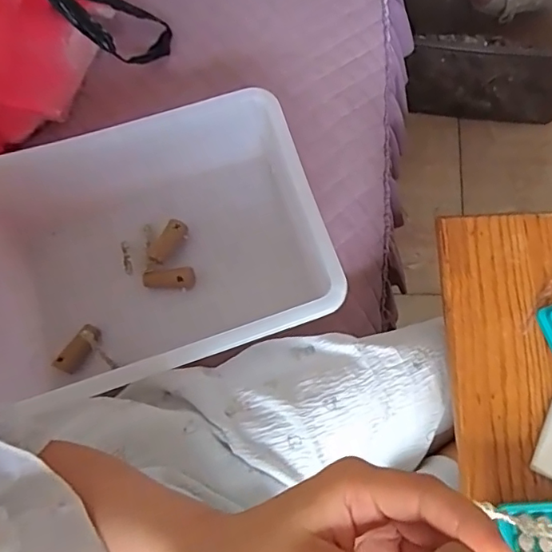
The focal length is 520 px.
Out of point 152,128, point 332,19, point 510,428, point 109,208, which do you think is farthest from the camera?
point 332,19

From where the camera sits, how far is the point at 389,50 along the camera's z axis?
2.375 feet

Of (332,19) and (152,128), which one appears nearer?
(152,128)

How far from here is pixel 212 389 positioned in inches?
19.60

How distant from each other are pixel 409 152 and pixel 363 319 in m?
0.672

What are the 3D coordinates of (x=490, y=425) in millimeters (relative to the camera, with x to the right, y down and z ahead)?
(182, 125, 417)

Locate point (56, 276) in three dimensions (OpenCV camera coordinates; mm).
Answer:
(-245, -2, 674)

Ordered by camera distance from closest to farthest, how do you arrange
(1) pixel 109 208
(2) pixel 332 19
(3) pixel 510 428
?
(3) pixel 510 428, (1) pixel 109 208, (2) pixel 332 19

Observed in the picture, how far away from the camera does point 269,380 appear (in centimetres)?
49.9

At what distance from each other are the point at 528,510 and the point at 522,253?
225 millimetres

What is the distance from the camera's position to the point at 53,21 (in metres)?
0.640

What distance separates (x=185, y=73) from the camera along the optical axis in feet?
2.262

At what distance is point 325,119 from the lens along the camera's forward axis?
2.188 feet

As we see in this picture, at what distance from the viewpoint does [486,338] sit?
0.445m

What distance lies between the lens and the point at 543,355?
427mm

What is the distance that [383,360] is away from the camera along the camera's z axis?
0.483 metres

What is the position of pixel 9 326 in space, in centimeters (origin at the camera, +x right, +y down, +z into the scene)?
(-30.1, 5.7, 69.5)

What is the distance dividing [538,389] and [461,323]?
86 mm

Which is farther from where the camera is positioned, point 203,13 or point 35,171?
point 203,13

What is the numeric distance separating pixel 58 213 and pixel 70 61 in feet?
0.652

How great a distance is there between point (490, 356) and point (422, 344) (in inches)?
2.88

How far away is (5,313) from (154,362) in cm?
28.9

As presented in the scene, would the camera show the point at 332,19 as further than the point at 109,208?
Yes
